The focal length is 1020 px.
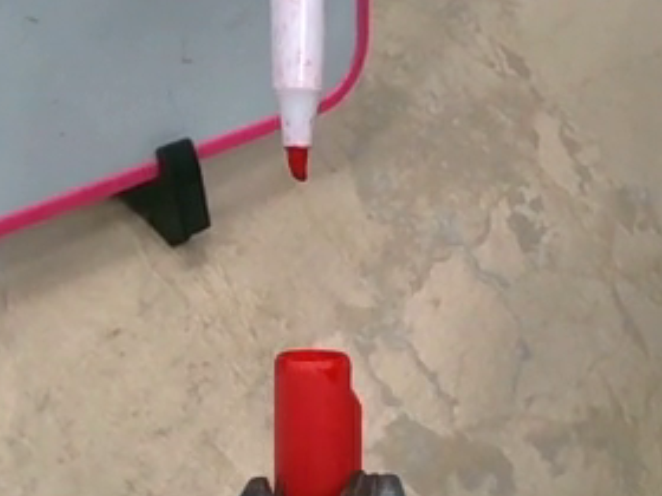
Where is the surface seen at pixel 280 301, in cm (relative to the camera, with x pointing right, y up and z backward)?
(-1.7, -1.9, -35.3)

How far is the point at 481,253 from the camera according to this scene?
401mm

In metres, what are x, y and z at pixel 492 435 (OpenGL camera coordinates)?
(0.056, -0.064, -0.342)

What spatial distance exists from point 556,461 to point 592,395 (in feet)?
0.122

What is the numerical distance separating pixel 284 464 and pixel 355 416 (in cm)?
1.2

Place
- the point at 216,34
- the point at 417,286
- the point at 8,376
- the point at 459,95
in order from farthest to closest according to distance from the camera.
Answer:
the point at 459,95 > the point at 417,286 > the point at 216,34 > the point at 8,376

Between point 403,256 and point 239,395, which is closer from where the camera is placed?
point 239,395

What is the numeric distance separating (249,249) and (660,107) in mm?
258

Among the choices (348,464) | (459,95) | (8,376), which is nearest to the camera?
(348,464)

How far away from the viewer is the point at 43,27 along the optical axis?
297 mm

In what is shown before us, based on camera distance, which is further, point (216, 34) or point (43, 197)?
point (216, 34)

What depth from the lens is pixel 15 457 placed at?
0.938 ft

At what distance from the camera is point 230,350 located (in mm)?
333

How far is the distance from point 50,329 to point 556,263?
202mm

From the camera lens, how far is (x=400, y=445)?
1.077ft

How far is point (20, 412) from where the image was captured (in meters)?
0.295

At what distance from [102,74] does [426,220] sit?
0.144 metres

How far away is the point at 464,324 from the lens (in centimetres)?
37.2

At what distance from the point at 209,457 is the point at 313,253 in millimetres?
96

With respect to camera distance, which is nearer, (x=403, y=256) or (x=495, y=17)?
(x=403, y=256)

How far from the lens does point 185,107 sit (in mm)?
342

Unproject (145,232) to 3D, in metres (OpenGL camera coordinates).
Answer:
(-0.063, 0.005, -0.355)

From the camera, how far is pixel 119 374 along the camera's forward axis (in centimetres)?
31.4
